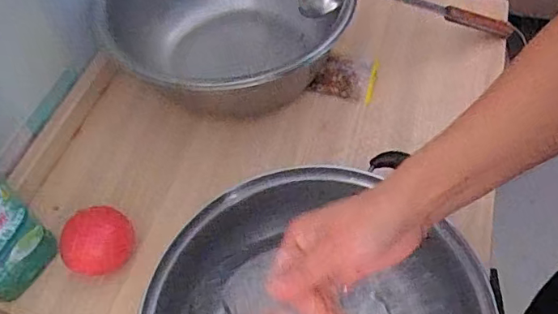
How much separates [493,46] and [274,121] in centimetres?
30.4

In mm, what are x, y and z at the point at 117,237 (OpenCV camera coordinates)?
(-151, 75, 490)

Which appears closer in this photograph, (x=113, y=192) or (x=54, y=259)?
(x=54, y=259)

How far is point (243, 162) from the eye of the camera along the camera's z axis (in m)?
0.586

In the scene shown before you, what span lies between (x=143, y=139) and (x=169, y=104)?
2.10 inches

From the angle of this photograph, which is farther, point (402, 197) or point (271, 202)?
point (271, 202)

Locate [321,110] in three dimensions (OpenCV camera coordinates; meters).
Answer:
(0.051, -0.055, 0.606)

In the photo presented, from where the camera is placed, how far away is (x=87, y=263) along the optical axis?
477 millimetres

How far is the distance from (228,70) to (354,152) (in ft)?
0.788

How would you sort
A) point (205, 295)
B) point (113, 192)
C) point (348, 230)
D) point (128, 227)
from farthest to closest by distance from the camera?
1. point (113, 192)
2. point (128, 227)
3. point (205, 295)
4. point (348, 230)

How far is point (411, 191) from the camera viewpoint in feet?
1.061

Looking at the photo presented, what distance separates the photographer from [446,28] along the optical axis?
2.168 ft

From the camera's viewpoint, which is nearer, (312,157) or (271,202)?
(271,202)

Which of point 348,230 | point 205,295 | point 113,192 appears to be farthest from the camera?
point 113,192

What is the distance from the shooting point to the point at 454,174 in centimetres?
32.1

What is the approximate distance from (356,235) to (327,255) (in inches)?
0.86

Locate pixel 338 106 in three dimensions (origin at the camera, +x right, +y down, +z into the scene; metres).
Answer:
(0.072, -0.060, 0.608)

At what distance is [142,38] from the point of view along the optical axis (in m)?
0.675

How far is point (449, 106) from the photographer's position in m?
0.618

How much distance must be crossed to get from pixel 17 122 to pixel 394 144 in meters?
0.416

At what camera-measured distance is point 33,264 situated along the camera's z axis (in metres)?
0.493

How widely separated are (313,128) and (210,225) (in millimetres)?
200

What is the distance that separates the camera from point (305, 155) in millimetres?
597
